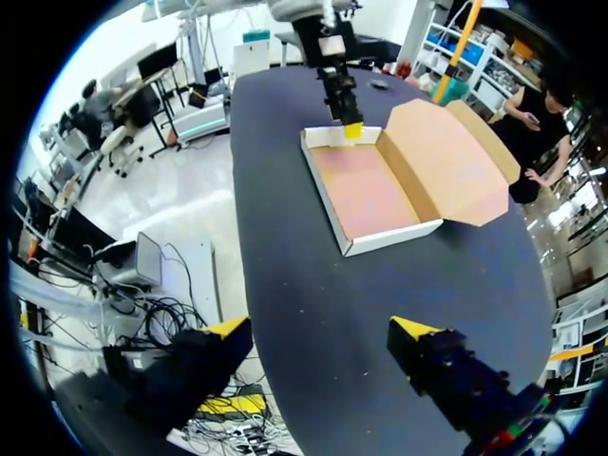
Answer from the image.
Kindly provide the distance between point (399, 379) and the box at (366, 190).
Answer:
0.262 m.
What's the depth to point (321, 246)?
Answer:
0.241 m.
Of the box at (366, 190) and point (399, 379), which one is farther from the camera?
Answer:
The box at (366, 190).
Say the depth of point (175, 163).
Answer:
1.216 m.
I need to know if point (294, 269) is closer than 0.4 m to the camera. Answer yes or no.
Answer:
Yes.
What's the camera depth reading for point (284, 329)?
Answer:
0.199 m.
